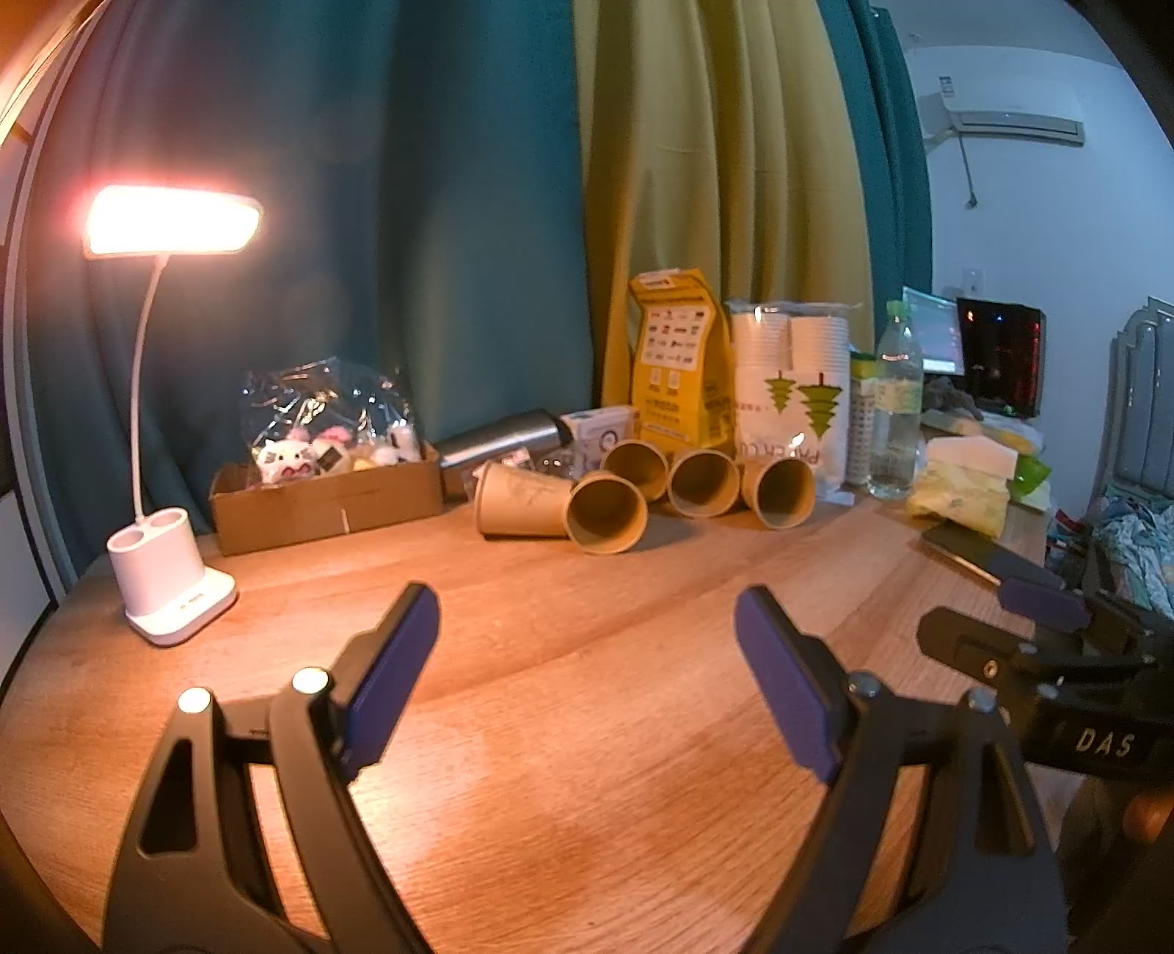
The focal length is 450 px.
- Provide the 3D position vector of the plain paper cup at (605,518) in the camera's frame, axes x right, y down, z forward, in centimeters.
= 2.2, 3.7, 41.1
